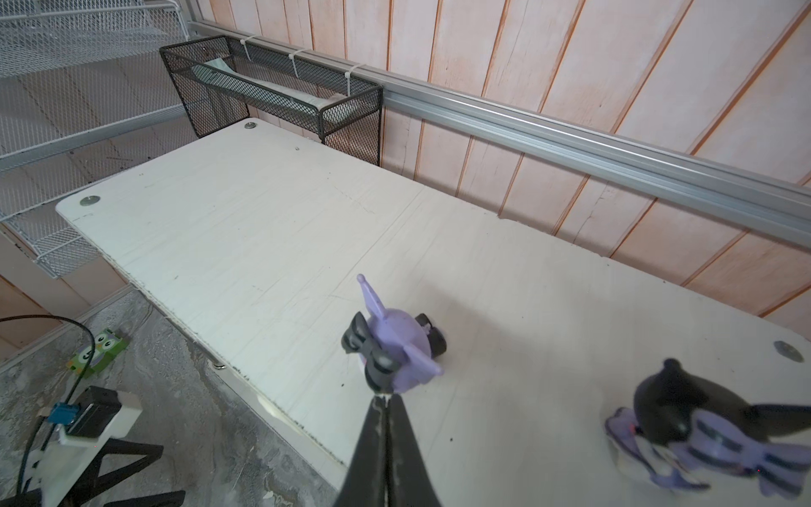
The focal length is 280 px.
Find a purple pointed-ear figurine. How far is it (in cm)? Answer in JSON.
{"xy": [398, 344], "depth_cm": 11.7}
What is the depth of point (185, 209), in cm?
23.0
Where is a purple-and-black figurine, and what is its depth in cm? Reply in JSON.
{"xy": [691, 426], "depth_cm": 9.5}
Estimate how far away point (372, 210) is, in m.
0.24
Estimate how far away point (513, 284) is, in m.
0.19
